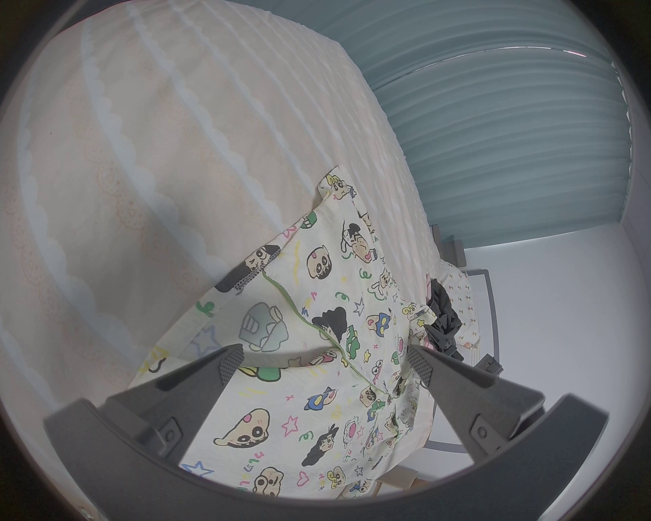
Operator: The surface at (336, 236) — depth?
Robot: About 21.3 cm.
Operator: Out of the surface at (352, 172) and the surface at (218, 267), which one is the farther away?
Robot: The surface at (352, 172).
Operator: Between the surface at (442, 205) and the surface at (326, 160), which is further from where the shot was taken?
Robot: The surface at (442, 205).
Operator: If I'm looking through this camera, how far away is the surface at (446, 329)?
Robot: About 66.3 cm.
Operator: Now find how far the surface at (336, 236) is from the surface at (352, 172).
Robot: About 16.8 cm.
